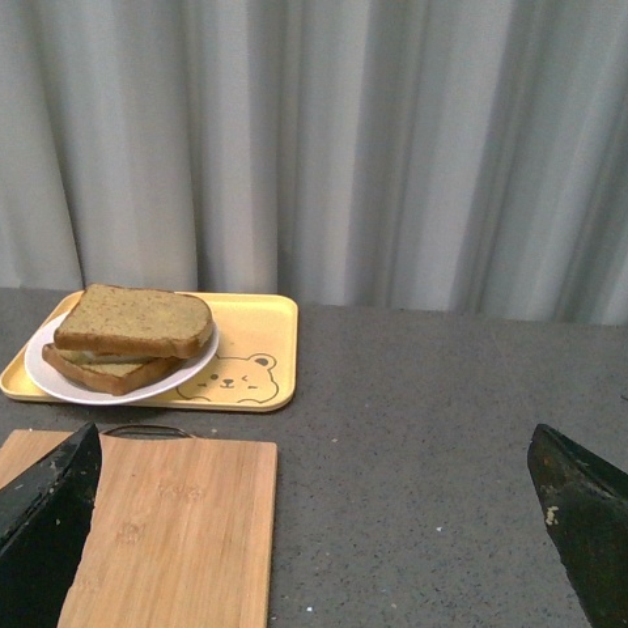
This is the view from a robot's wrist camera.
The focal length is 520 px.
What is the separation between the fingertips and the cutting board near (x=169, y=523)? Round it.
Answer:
About 31 cm.
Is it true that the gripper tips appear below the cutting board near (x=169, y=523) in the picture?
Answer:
No.
